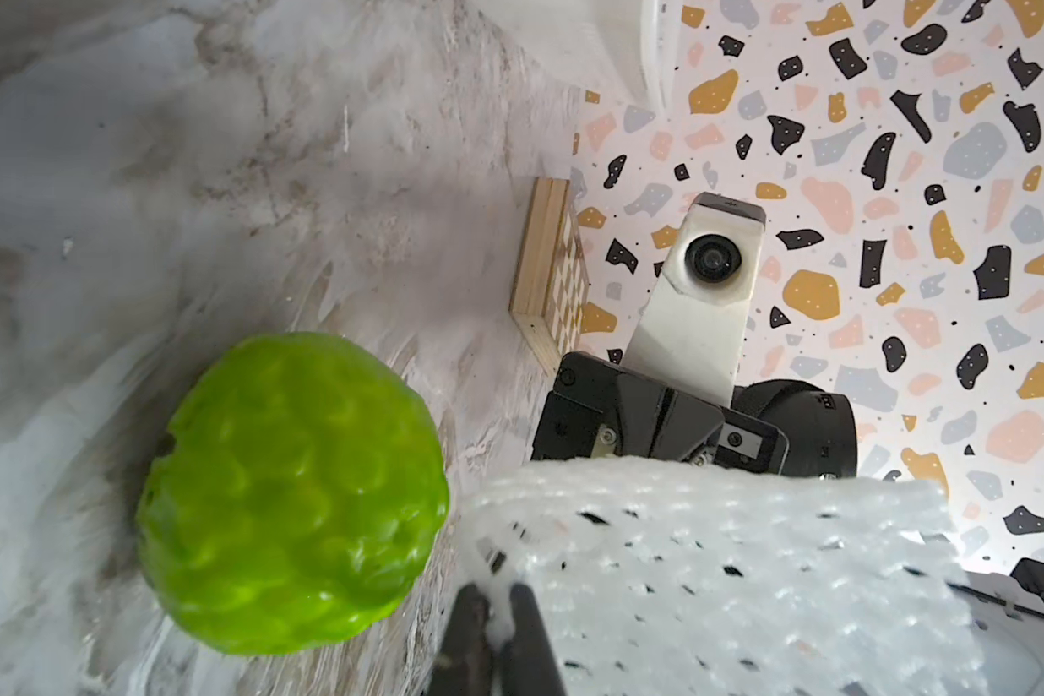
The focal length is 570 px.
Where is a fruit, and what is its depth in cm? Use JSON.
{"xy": [290, 513], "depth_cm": 12.0}
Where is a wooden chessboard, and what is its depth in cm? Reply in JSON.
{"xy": [550, 280], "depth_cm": 47.2}
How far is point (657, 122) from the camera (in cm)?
69.1
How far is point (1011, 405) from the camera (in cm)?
63.4
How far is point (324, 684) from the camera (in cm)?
24.8
